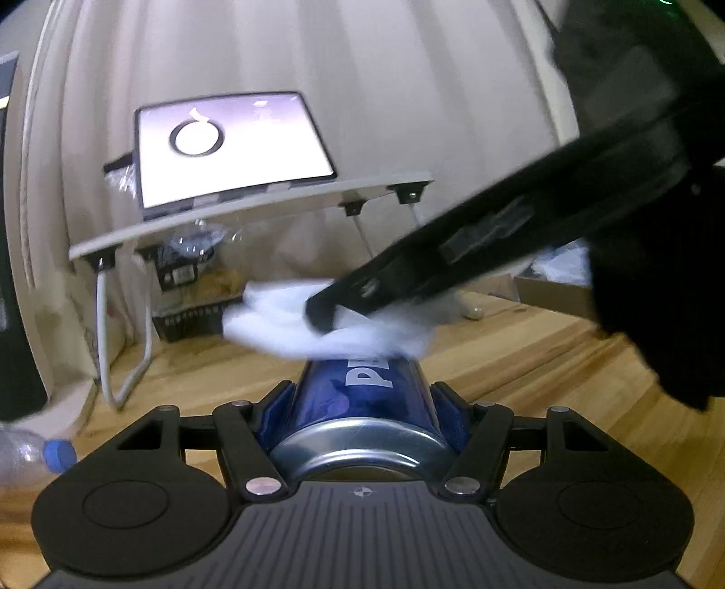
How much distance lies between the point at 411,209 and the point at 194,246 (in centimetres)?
43.4

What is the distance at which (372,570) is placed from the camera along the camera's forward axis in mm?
40

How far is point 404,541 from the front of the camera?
0.05 metres

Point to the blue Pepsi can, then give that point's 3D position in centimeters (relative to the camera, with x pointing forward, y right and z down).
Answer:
[362, 398], at (9.7, 0.0, 2.7)

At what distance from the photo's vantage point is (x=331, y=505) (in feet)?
0.18

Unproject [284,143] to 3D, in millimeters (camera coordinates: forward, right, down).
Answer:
(382, -97, -202)

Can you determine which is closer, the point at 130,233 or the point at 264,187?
the point at 130,233

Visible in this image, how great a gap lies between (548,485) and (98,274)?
403 mm

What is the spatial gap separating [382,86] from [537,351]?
0.69 meters

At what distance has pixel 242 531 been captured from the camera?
47mm

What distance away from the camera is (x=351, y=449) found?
0.08 meters

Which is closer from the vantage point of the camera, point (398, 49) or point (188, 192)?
point (188, 192)

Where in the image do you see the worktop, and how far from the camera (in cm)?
[521,363], 31.1 cm

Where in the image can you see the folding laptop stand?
(249, 213)

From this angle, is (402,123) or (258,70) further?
(402,123)

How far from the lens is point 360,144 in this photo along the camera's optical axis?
0.70m

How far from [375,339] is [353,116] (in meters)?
0.70

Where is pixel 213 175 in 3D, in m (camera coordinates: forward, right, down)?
(0.329, -0.164, -0.144)

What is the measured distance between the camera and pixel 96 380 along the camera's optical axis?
43.5cm

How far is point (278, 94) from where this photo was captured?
1.323 ft
